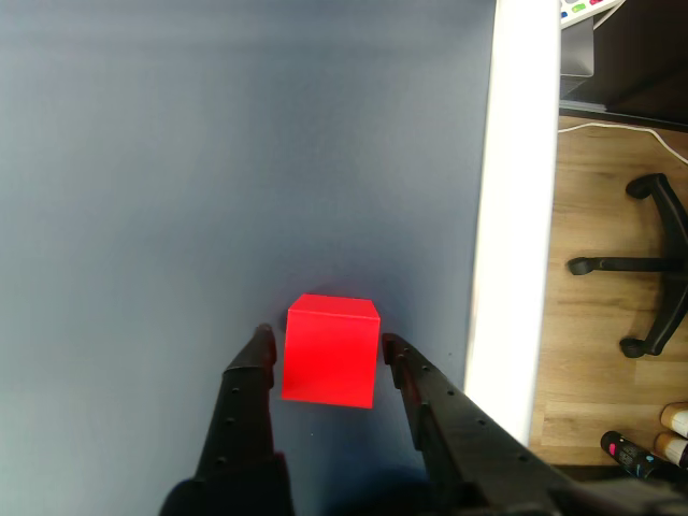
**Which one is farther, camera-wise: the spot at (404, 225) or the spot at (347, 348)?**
spot at (404, 225)

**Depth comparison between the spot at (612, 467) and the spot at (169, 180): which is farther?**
spot at (612, 467)

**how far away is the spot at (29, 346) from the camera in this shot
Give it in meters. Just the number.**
0.163

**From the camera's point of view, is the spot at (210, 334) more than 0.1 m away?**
Yes.

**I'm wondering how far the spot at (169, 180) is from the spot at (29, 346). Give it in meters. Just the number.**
0.138

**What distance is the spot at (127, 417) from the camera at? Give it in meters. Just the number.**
0.163

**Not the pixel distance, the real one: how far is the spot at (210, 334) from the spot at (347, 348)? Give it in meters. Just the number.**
0.094

